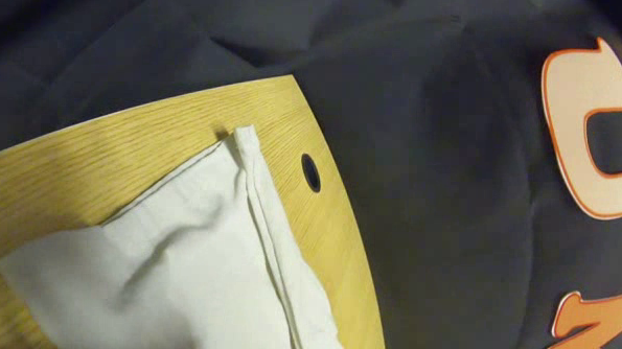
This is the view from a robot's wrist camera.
Question: How far is the trousers at pixel 184,306 from where the picture was taken? Round it. Say it as you would aloud.
Answer: sixteen centimetres

Question: How far back from the lens is point 395,213? Round it. Say it as you would aloud.
Answer: sixty-two centimetres

Question: Point 96,269 is how far from the camera? Round it. Say it as you would aloud.
Answer: twelve centimetres

Question: the depth at point 261,126? Round it. Say it as you would aloud.
Answer: thirty-six centimetres

Question: Length of the straight line joining point 96,269 and the trousers at pixel 184,306? Round it. Say it as you would aloud.
Answer: six centimetres

Question: How far away from the viewer does point 302,101 sit? Round it. Say it as you would aloud.
Answer: fifty-six centimetres

Question: Is point 182,98 out past 30 centimetres from the camera? Yes or no?
Answer: no

Question: Which object, point 441,139 or point 414,323, has more distance to the camera?
Answer: point 414,323

